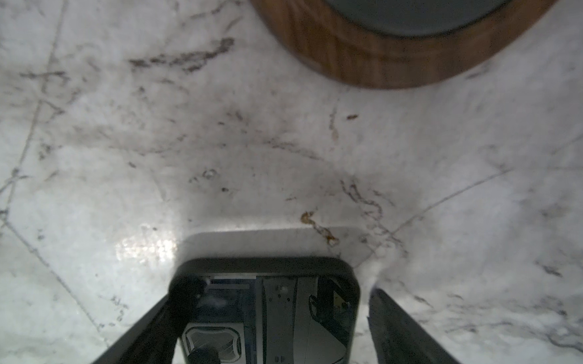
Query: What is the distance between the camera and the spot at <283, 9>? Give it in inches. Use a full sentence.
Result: Relative to the camera, the spot at <283, 9> sits at a depth of 2.1 in.
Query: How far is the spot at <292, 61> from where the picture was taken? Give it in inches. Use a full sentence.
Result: The camera sees the spot at <292, 61> at a depth of 2.5 in.
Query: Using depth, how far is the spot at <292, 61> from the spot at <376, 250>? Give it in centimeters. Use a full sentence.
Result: Measured point to point, the spot at <292, 61> and the spot at <376, 250> are 7.2 cm apart.
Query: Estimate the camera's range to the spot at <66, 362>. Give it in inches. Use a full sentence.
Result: From where the picture was taken, the spot at <66, 362> is about 3.9 in away.
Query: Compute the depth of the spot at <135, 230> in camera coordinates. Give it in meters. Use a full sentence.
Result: The z-distance from the camera to the spot at <135, 230> is 0.078 m.
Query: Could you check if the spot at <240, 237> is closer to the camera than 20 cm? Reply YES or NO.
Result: YES.
